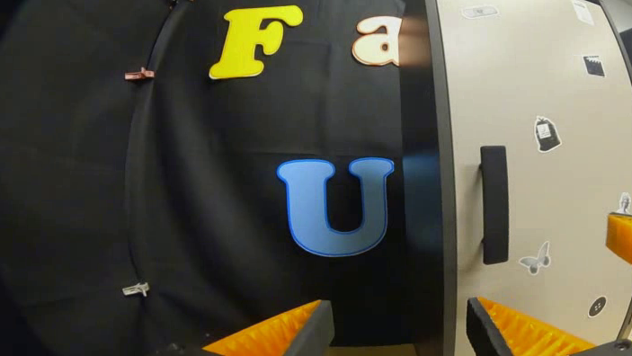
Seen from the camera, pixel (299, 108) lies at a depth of 803 mm.
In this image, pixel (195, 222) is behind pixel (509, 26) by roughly 523 mm.
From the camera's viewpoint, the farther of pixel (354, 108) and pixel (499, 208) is pixel (354, 108).
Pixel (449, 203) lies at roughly 295 mm from the camera.
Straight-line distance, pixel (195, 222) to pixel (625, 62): 1112 mm.
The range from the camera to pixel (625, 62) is 230 mm.
